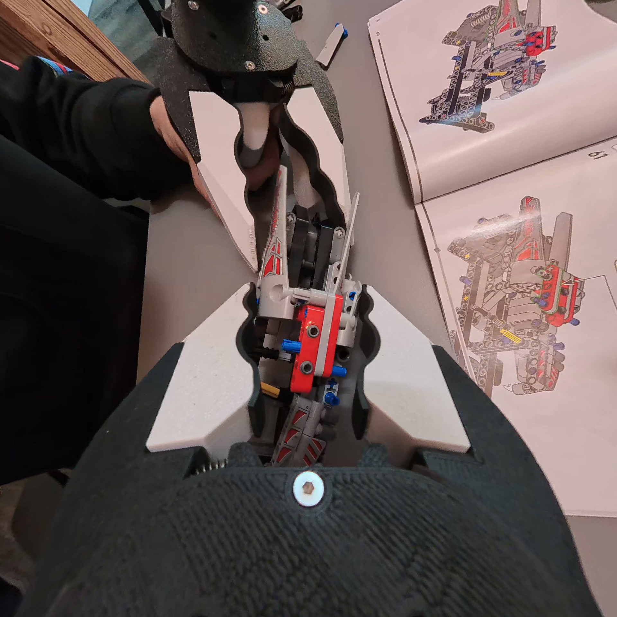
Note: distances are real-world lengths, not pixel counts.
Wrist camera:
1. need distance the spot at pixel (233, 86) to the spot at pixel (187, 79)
2.5cm
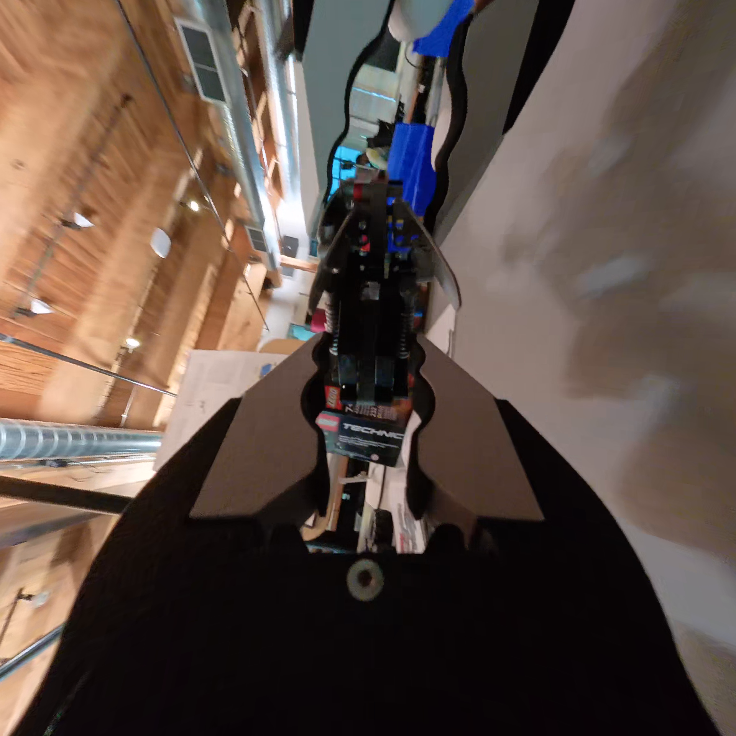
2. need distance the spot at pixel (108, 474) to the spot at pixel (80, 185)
270.0cm
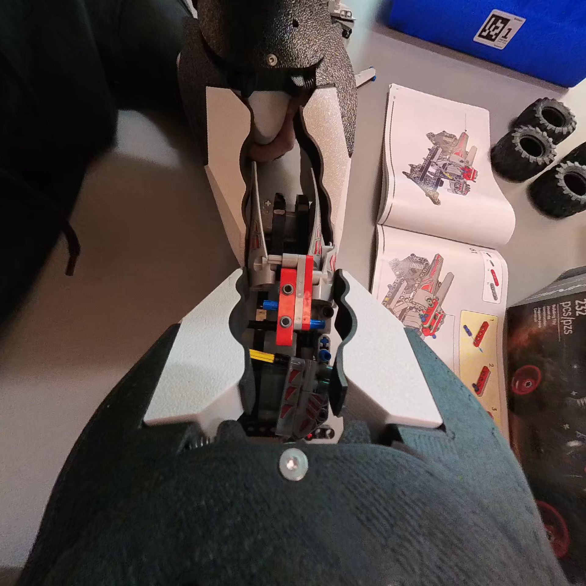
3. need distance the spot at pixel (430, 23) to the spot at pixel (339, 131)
31.9cm
